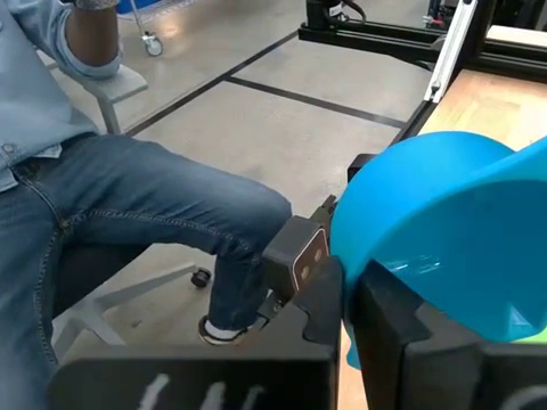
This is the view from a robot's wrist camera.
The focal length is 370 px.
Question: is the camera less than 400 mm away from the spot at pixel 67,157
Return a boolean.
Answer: False

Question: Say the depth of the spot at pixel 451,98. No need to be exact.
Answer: 449 mm.

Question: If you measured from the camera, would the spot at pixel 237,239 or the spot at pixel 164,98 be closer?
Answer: The spot at pixel 237,239.

